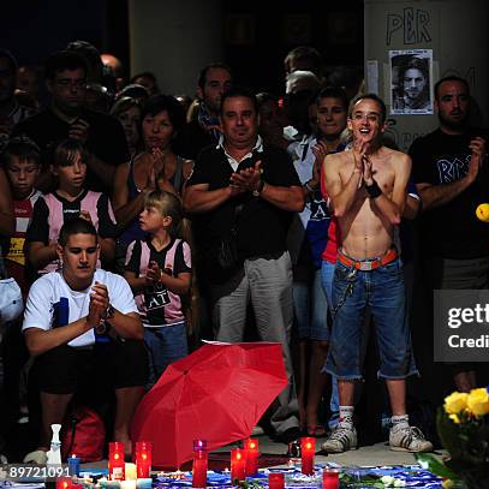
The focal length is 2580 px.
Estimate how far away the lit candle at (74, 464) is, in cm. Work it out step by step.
Edges: (74, 454), (71, 476)
Real size ~ 10.9 cm
Size in the image = sqrt((74 - 71)**2 + (476 - 454)**2) = 22 px
Distance from the camera = focal length * real size / size in the image = 2580 * 10.9 / 22 = 1278.3 cm
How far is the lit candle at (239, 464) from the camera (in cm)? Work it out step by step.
Edges: (237, 447), (237, 484)
Real size ~ 18.5 cm
Size in the image = 484 - 447 = 37 px
Distance from the camera = focal length * real size / size in the image = 2580 * 18.5 / 37 = 1290.0 cm
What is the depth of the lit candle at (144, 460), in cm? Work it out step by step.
Edges: (143, 441), (143, 478)
Real size ~ 18.0 cm
Size in the image = 478 - 441 = 37 px
Distance from the camera = focal length * real size / size in the image = 2580 * 18.0 / 37 = 1255.1 cm
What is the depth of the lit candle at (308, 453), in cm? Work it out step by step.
Edges: (307, 436), (307, 475)
Real size ~ 19.9 cm
Size in the image = 475 - 436 = 39 px
Distance from the camera = focal length * real size / size in the image = 2580 * 19.9 / 39 = 1316.5 cm
